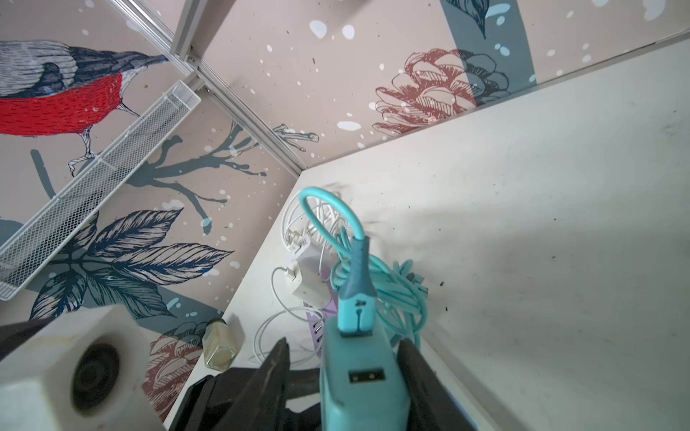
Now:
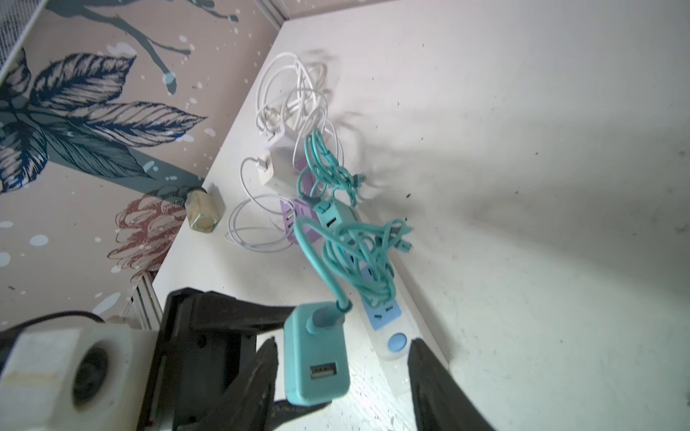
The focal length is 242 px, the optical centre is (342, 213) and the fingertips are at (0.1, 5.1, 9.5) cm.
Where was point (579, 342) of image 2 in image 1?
out of view
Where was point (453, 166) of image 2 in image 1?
[478, 246]
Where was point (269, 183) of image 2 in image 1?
[297, 291]
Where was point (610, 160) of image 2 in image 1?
[628, 210]
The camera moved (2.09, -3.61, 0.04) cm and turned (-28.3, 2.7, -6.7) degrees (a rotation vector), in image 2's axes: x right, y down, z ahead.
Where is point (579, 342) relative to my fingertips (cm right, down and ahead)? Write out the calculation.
Same point in image 1: out of view, so can't triangulate
Depth ~ 18.3 cm
Right of the camera ~ 17.9 cm
Down from the camera ~ 9.2 cm
Offset = (right, down, depth) - fingertips = (17.9, 9.2, 18.3) - (0.1, 5.1, 9.5) = (17.8, 4.1, 8.8) cm
Would closing now pinch that exact spot? no
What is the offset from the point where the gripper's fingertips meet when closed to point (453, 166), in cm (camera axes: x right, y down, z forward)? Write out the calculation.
Same point in image 1: (478, 246)
Lens distortion: small, but non-square pixels can throw off triangulation
Depth ~ 27.4 cm
Right of the camera ~ 12.6 cm
Down from the camera ~ -4.9 cm
Offset = (right, down, depth) - fingertips = (12.6, -4.9, 27.4) - (0.1, 5.1, 9.5) = (12.5, -10.0, 17.9) cm
Would closing now pinch that exact spot? no
